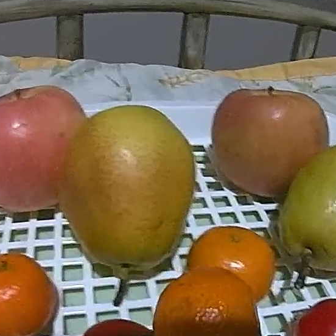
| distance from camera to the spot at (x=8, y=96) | 20.2 centimetres |
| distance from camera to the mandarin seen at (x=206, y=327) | 9.3 centimetres |
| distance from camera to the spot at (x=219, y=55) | 152.5 centimetres |
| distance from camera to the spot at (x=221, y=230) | 16.8 centimetres |
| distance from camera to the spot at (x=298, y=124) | 20.8 centimetres |
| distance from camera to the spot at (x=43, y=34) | 137.3 centimetres |
